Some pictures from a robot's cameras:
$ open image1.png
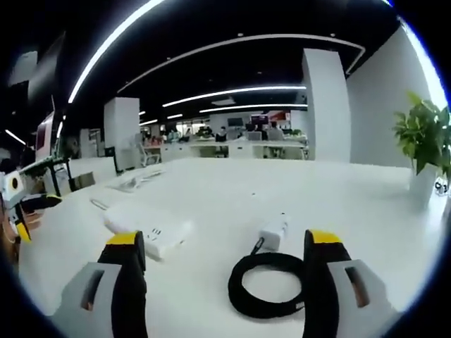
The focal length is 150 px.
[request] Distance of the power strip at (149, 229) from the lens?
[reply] ~19.5 centimeters
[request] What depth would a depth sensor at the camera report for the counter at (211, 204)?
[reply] ~34.1 centimeters
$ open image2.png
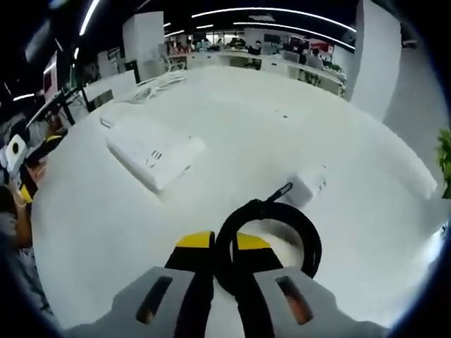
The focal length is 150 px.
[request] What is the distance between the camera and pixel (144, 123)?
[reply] ~22.1 centimeters
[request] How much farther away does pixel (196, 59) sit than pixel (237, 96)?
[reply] ~183.8 centimeters
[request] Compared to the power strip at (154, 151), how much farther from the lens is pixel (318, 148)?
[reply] ~4.9 centimeters
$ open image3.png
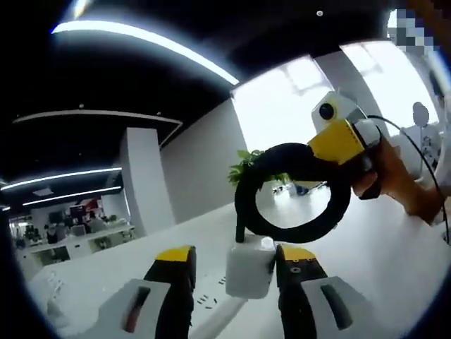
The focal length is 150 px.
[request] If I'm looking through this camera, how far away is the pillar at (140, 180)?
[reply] ~246.0 centimeters
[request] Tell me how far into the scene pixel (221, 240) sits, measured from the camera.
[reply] ~44.9 centimeters
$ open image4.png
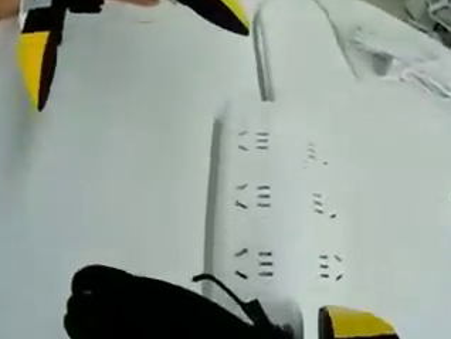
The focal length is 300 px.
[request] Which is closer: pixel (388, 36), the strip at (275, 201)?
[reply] The strip at (275, 201)
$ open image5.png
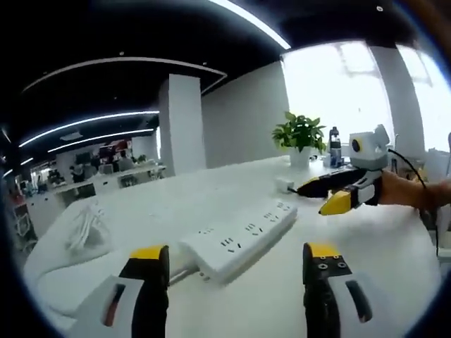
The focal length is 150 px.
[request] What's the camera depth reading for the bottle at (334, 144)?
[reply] ~70.7 centimeters
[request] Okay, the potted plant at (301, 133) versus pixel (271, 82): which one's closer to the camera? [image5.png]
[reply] The potted plant at (301, 133)
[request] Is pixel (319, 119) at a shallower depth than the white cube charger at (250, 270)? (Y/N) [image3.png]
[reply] N
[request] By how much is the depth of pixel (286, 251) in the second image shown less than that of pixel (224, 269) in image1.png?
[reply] 4.0 centimeters
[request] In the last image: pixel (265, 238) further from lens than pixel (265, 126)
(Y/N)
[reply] N
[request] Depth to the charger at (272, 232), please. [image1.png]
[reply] ~17.3 centimeters
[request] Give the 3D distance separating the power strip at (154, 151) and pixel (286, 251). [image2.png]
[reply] ~18.5 centimeters
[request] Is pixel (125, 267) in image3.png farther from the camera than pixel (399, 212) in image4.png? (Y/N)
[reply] Y
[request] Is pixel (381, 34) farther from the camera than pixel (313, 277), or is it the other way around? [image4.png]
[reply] Pixel (381, 34)
